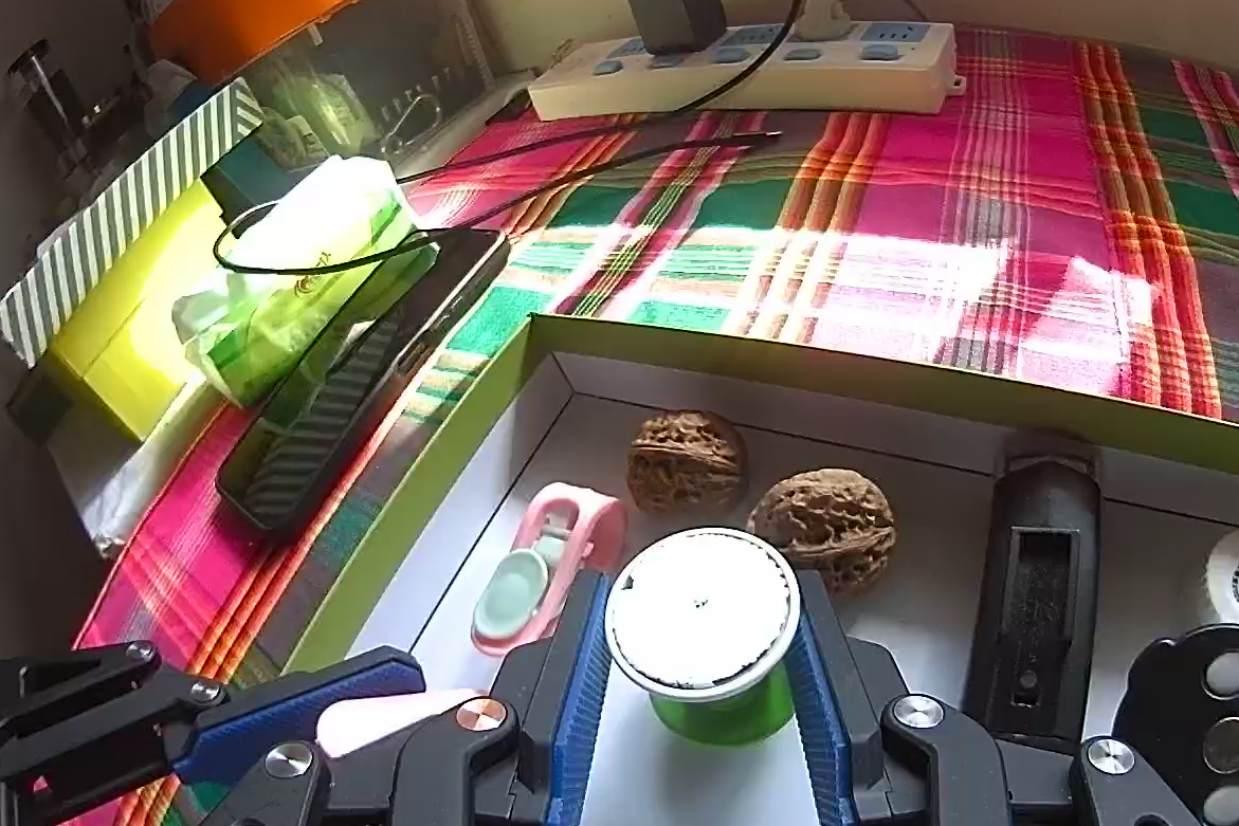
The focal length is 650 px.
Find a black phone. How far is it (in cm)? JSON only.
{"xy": [354, 404], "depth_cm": 22.6}
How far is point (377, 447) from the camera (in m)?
0.221
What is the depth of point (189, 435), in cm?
27.8
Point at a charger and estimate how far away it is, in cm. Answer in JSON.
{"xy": [749, 71], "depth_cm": 29.1}
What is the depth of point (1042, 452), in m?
0.125
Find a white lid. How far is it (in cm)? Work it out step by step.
Position in the image: (700, 618)
Edges: (605, 615), (799, 615)
Size in pixels = 799 - 605 = 194 px
Actual size ≈ 3.3 cm
Depth = focal length * actual size / size in pixels = 650 * 3.3 / 194 = 11.1 cm
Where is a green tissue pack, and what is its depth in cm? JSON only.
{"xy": [309, 287], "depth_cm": 26.6}
